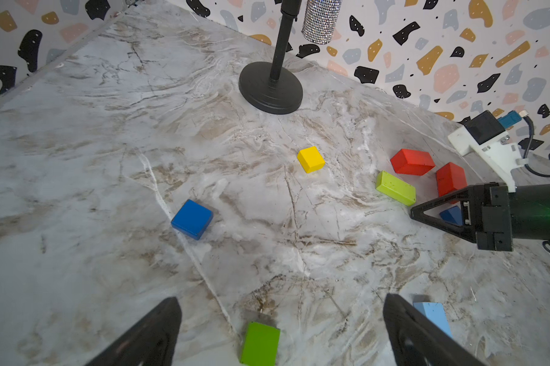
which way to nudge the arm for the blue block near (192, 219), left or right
Left.
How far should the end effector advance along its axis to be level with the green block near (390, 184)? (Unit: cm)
22.8 cm.
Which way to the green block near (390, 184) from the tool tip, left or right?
Right.
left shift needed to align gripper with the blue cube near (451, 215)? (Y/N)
N.
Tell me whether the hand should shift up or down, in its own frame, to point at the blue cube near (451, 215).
Down.
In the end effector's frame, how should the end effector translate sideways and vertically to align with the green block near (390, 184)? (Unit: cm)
Right: 16.8 cm, down: 4.7 cm.
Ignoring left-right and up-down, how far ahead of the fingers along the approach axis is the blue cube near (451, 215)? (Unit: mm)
209 mm.
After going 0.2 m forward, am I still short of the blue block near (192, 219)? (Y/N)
N.
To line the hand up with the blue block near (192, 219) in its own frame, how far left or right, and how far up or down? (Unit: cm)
Left: 9.3 cm, down: 3.2 cm.
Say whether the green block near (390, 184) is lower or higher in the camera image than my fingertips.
Higher.
